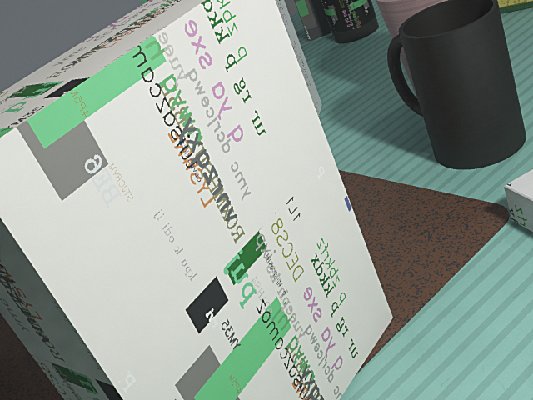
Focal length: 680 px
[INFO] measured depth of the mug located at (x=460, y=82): 457 mm
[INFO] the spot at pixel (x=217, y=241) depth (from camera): 281 mm
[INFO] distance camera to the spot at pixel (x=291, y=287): 319 mm
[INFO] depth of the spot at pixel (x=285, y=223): 313 mm
